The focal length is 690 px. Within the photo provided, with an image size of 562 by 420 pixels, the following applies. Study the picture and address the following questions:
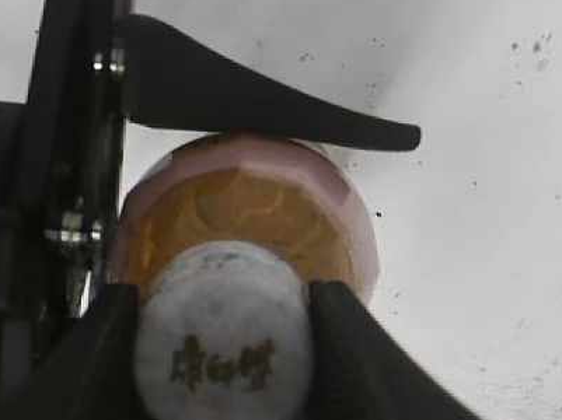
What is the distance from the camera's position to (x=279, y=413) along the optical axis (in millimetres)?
102

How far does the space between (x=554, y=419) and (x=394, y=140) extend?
0.766 ft

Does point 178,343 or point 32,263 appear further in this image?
point 32,263

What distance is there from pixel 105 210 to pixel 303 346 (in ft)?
0.194

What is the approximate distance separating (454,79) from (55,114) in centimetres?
21.6

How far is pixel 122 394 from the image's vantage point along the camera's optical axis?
0.096m

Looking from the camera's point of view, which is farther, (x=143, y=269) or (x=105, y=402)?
(x=143, y=269)

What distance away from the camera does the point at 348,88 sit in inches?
12.11

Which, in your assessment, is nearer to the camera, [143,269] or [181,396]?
[181,396]

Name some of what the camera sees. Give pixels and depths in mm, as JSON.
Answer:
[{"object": "cap", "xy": [220, 345], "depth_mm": 99}]

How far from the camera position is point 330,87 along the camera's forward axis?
12.12 inches

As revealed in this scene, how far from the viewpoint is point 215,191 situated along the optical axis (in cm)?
13.3

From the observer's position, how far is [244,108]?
0.142 metres

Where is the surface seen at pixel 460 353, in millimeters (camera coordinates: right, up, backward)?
(82, -66, -328)

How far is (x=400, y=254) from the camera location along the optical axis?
32.0cm

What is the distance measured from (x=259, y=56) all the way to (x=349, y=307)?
216mm

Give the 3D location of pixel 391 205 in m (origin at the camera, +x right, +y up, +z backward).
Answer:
(0.050, 0.002, -0.317)

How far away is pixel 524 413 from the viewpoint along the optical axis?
333 millimetres
